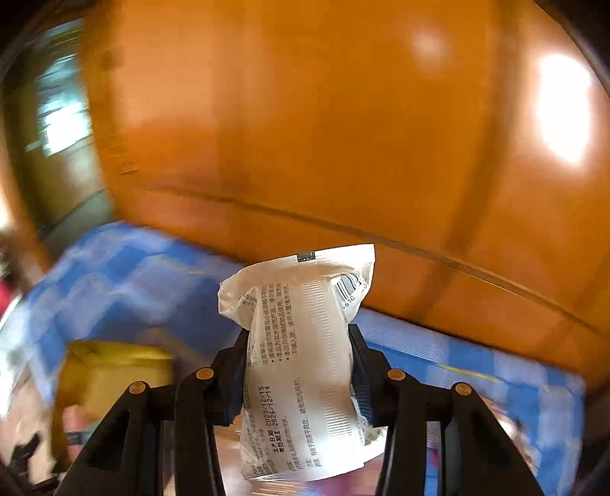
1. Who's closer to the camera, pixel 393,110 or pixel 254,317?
Pixel 254,317
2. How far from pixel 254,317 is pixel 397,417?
Around 2.9 in
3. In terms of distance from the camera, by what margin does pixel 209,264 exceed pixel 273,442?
Around 17.2 in
